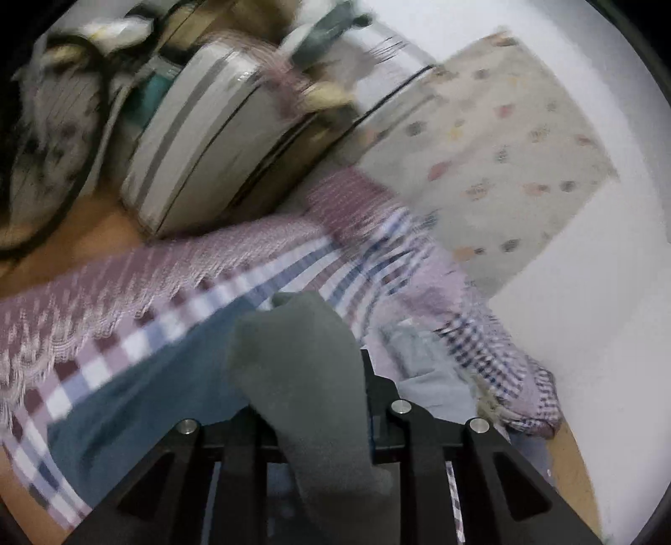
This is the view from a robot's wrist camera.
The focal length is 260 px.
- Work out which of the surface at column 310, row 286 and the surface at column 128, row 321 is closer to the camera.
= surface at column 128, row 321
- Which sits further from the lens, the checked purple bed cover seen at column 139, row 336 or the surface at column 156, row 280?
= surface at column 156, row 280
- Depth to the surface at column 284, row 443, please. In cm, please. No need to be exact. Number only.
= 7
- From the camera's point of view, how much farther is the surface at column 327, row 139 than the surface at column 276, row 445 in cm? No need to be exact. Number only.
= 96
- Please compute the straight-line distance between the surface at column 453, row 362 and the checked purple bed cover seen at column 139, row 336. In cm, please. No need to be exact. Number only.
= 77
